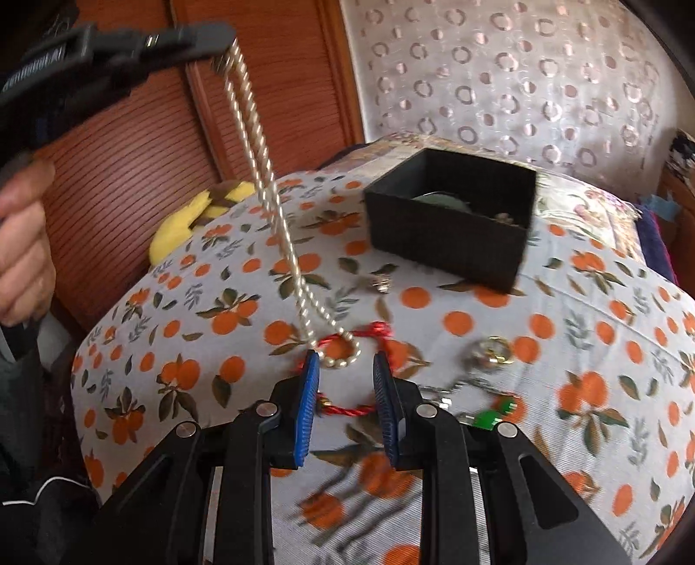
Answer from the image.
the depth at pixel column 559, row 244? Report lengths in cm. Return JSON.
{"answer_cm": 19.5}
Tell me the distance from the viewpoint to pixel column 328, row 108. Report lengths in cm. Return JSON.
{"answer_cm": 102.7}
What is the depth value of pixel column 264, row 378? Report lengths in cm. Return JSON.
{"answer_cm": 16.2}
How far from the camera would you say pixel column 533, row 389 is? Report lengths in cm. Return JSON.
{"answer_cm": 12.1}
